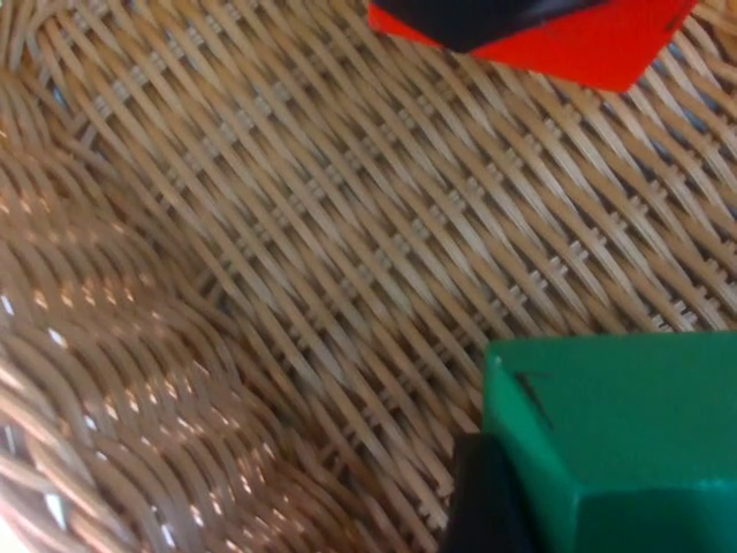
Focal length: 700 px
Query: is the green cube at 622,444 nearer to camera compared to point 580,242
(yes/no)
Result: Yes.
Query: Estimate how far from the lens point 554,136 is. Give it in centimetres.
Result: 16.1 cm.
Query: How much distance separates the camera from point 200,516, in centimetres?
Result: 12.0 cm.
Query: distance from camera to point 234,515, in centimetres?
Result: 12.7 cm.
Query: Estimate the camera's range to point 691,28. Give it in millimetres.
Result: 162 mm.
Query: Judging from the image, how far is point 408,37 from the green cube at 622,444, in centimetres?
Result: 8.0 cm.
